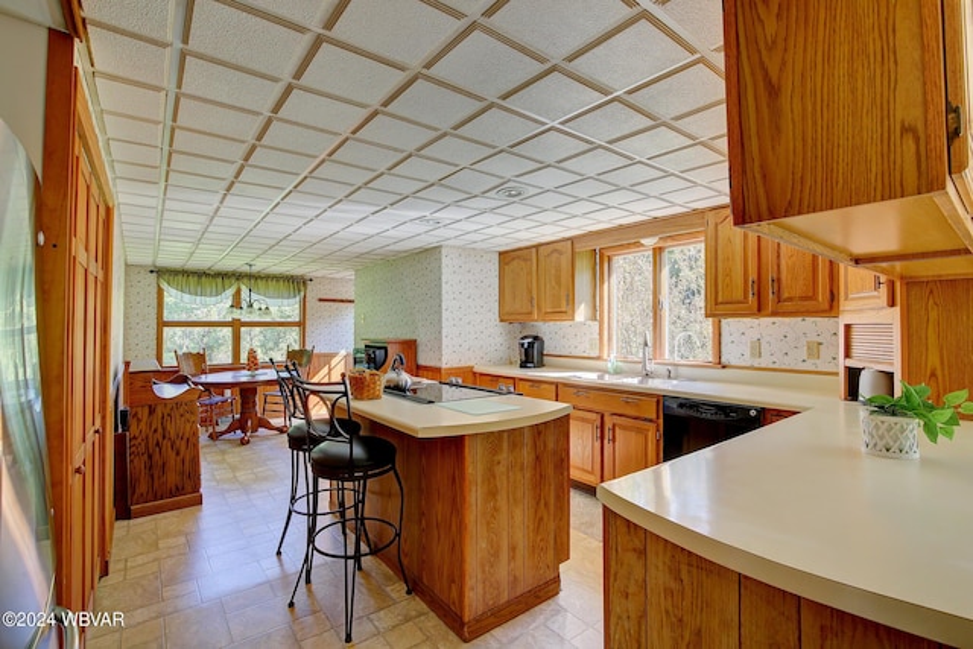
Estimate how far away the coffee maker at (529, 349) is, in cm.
485.9
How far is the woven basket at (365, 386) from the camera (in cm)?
249.2
